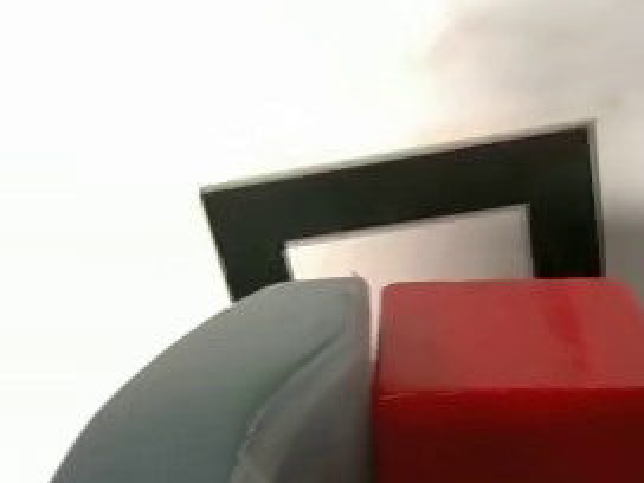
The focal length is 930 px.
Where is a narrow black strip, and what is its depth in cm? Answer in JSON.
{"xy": [538, 171], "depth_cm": 22.3}
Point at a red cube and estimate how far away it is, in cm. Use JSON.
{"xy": [524, 394], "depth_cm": 11.1}
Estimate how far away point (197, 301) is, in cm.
24.8
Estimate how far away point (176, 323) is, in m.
0.251
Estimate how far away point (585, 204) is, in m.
0.226
